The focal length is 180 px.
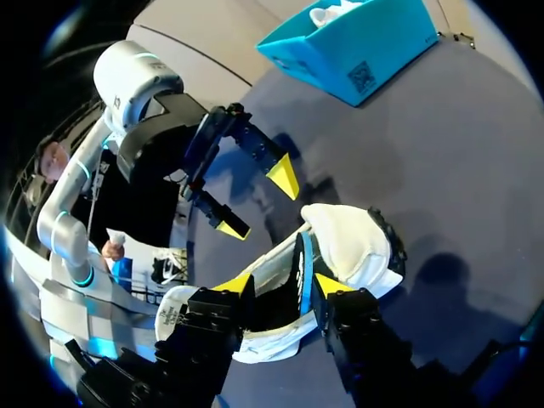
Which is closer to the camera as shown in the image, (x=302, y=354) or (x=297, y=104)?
(x=302, y=354)

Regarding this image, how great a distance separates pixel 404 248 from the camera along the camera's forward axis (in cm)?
15.2

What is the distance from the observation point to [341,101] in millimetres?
268

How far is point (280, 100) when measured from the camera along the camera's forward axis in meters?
0.417

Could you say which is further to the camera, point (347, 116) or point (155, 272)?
point (155, 272)

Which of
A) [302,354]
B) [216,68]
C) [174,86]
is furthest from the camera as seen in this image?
[216,68]

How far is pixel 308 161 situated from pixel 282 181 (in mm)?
141

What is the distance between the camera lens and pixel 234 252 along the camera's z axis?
13.85 inches

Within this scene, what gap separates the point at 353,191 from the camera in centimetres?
21.4

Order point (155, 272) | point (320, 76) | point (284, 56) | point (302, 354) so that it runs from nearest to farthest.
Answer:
point (302, 354) → point (320, 76) → point (284, 56) → point (155, 272)

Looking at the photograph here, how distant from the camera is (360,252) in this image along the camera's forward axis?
0.101 m

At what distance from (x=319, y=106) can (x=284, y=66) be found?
7.83 inches

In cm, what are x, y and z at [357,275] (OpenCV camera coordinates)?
(4.7, 4.2, 10.2)

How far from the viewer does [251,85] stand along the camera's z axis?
1.233 meters

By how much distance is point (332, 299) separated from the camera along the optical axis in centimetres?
7.8

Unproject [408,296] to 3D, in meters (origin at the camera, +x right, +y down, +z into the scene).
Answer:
(0.126, 0.088, 0.133)

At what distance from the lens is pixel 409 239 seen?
15.1 centimetres

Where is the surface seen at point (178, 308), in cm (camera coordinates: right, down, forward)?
(-9.5, 9.0, 12.4)

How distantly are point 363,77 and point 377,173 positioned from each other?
0.510 ft

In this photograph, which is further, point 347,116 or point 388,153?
point 347,116

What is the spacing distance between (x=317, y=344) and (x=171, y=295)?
0.181m

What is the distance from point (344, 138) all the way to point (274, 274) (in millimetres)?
213
